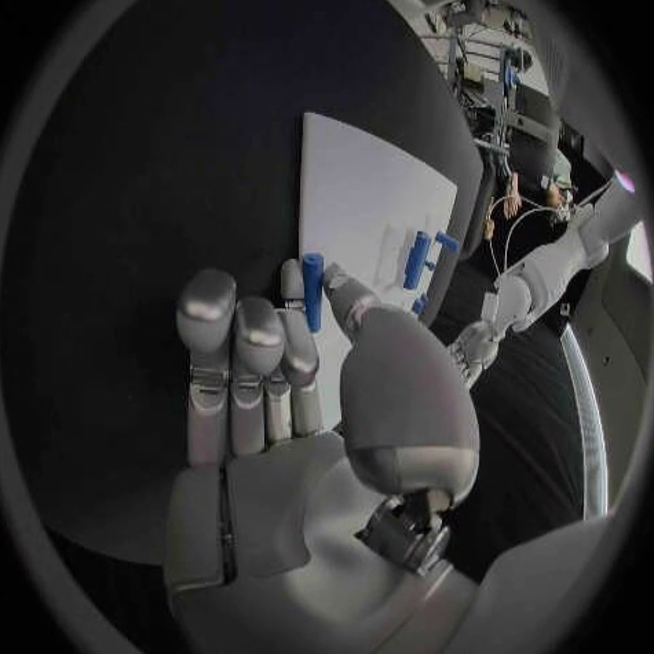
The segment joining pixel x=262, y=150 and the blue peg located at x=314, y=289 has a length of 83 millimetres.
Relative to the camera, the blue peg located at x=314, y=289 sits at a depth of 135 millimetres.
Pixel x=262, y=150 lies at roughly 82 millimetres from the camera.
In camera coordinates, pixel x=280, y=207 has a depth of 107 millimetres.
In this image, the depth of pixel x=168, y=338 is roughly 90 millimetres.
